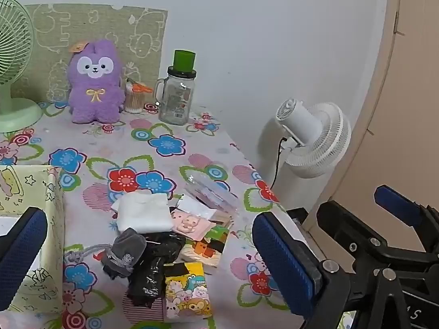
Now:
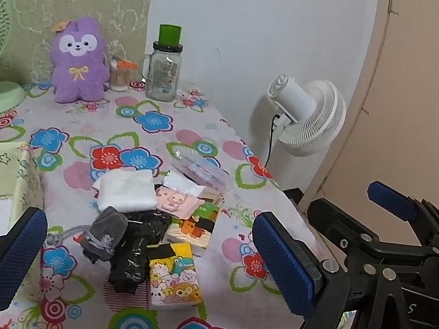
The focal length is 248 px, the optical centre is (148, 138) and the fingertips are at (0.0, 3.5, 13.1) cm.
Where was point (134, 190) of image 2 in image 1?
[151, 213]
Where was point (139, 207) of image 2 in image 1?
[156, 228]
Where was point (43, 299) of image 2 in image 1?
[65, 311]
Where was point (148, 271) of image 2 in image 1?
[164, 287]
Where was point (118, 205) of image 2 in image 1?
[137, 226]
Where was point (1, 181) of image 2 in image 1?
[25, 200]
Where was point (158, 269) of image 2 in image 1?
[173, 285]
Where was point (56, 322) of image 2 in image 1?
out of view
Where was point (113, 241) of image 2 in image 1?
[133, 260]
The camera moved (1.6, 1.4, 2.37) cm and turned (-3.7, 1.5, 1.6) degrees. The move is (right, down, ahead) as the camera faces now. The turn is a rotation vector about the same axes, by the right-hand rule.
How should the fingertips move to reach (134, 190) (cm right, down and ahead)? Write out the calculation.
In image 1: (151, 213)
Lens distortion: too large to triangulate
Depth: about 30.5 cm
Right of the camera = (x - centre x) * depth / focal length = (134 - 148) * 30.5 / 248 = -1.7 cm
Down from the camera = (y - centre y) * depth / focal length = (190 - 138) * 30.5 / 248 = 6.4 cm
From the fingertips = (right, down, depth) - fingertips = (-1.7, 6.4, 30.5) - (0.0, 3.5, 13.1) = (-1.7, 2.9, 17.4) cm
If I closed now, would that point be between the fingertips? no
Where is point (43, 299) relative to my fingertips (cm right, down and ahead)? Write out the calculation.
In image 1: (65, 311)
Lens distortion: too large to triangulate
Depth: about 20.1 cm
Right of the camera: about -10.8 cm
Down from the camera: about 16.7 cm
From the fingertips = (right, down, depth) - fingertips = (-10.8, 16.7, 20.1) - (0.0, 3.5, 13.1) = (-10.8, 13.2, 7.0) cm
If I closed now, would that point be between the fingertips? no
